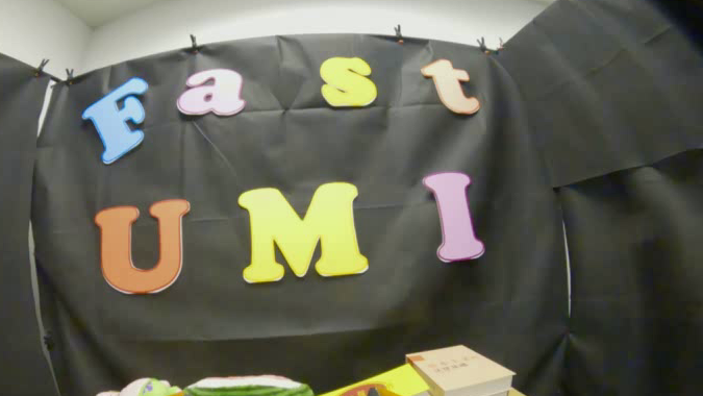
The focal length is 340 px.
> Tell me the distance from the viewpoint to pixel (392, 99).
roughly 1.18 m
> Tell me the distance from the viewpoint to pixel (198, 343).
roughly 0.82 m
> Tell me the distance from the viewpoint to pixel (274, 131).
roughly 1.09 m
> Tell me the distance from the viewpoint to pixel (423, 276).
roughly 0.97 m
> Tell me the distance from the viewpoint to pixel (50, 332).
roughly 0.75 m
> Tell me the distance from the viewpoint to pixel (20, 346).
roughly 0.60 m
